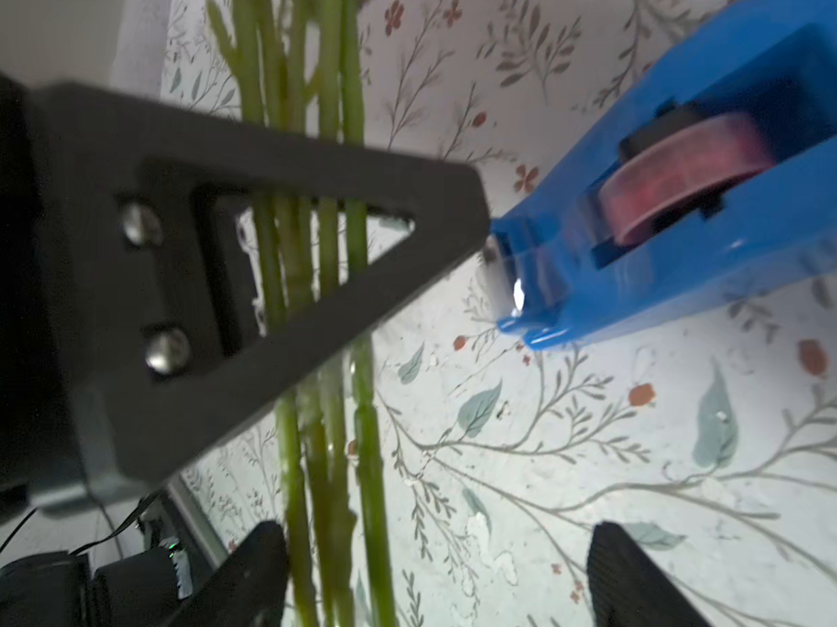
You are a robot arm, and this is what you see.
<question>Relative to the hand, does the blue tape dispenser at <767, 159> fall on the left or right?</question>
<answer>right</answer>
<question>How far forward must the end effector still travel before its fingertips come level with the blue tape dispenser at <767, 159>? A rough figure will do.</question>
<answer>roughly 4 centimetres</answer>
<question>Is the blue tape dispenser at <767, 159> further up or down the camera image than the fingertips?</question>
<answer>up</answer>
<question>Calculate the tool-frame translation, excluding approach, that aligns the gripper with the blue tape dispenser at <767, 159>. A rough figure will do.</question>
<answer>right: 7 centimetres, then up: 7 centimetres</answer>
